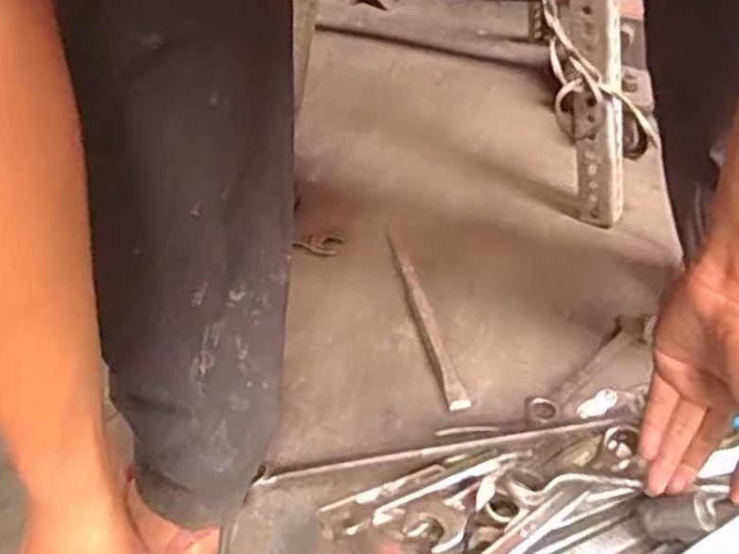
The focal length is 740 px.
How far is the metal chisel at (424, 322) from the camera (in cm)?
76.4
